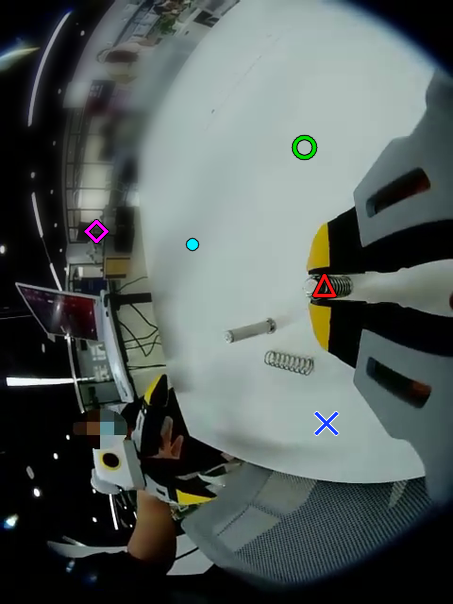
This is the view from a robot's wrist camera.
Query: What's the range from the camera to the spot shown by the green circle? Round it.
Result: 6 inches
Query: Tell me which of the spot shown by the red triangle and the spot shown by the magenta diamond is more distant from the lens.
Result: The spot shown by the magenta diamond
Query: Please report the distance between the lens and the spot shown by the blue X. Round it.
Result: 6 inches
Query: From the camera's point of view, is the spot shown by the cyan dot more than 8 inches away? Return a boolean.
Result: True
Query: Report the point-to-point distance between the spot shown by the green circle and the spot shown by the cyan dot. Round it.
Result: 9 inches
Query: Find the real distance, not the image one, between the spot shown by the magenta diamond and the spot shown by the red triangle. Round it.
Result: 231 inches
